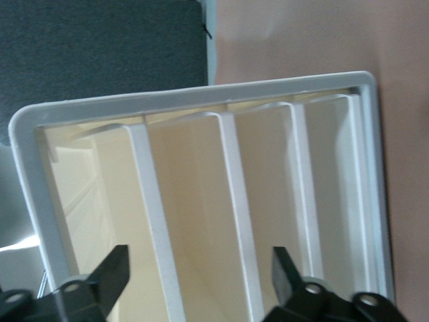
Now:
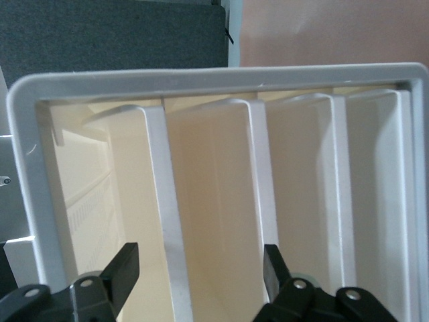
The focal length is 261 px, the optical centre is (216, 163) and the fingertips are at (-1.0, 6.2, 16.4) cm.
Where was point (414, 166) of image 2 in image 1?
[367, 159]
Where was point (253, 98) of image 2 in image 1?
[223, 111]
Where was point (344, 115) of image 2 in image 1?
[303, 119]
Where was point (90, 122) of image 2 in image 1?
[80, 138]
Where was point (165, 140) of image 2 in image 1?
[148, 152]
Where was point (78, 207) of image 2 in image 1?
[74, 213]
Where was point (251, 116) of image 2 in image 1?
[222, 126]
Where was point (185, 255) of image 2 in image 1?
[172, 252]
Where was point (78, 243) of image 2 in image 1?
[75, 245]
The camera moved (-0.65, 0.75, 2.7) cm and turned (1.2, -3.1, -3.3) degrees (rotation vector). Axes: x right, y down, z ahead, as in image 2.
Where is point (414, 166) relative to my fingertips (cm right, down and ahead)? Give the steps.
Same point in image 1: (367, 159)
Lens distortion: small
Corrected for the turn = (367, 159) rotated by (-1.2, 3.1, 3.3) degrees = (386, 174)
Shift in x = 386 − 414 = -28 px
Pixels from centre = 386 − 216 = 170 px
Depth = (focal length × move right − pixels from centre × move ahead) ÷ shift = (261 × (-0.65) − 170 × 2.7) ÷ (-28) = (-169.65 − 459) ÷ (-28) = -628.65 ÷ (-28) = 22.5 cm
Right of the camera ≈ 17.3 cm
Down from the camera ≈ 0.2 cm
Offset = (right, down, depth) − fingertips = (17.3, 0.2, 22.5) − (-1.0, 6.2, 16.4) = (18.3, -6.0, 6.1) cm
Between the fingers? no
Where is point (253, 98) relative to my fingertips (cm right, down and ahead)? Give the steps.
Same point in image 1: (223, 111)
Lens distortion: small
Corrected for the turn = (223, 111) rotated by (-1.2, 3.1, 3.3) degrees = (240, 117)
Shift in y = 117 − 98 = 19 px
Pixels from centre = 117 − 163 = -46 px
Depth = (focal length × move down − pixels from centre × move ahead) ÷ shift = (261 × 0.75 − (-46) × 2.7) ÷ 19 = (195.75 − (-124.2)) ÷ 19 = 319.95 ÷ 19 = 16.8 cm
Right of the camera = (x − centre x) × depth ÷ focal length = (253 − 216) × 16.8 ÷ 261 = 2.4 cm
Down from the camera = (y − centre y) × depth ÷ focal length = (98 − 163) × 16.8 ÷ 261 = -4.2 cm
Offset = (right, down, depth) − fingertips = (2.4, -4.2, 16.8) − (-1.0, 6.2, 16.4) = (3.4, -10.4, 0.4) cm
Between the fingers? no
